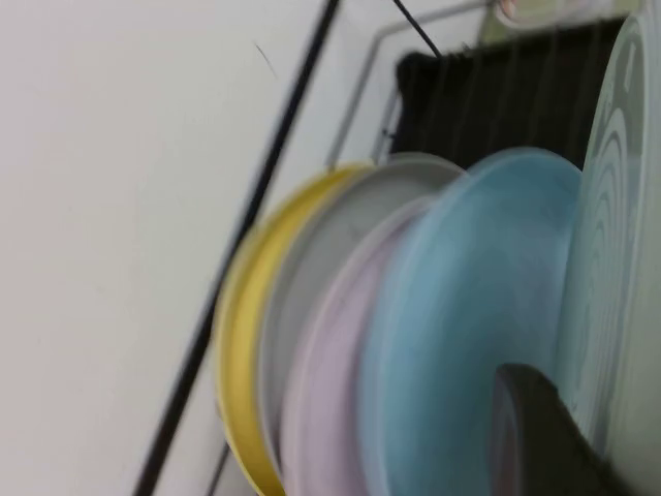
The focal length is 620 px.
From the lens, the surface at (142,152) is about 0.378 m away.
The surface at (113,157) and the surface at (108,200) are 0.026 m apart.
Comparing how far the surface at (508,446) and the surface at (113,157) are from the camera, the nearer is the surface at (508,446).
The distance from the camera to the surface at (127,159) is 0.373 m.
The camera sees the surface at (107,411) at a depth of 0.378 m.
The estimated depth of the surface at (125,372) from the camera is 0.383 m.
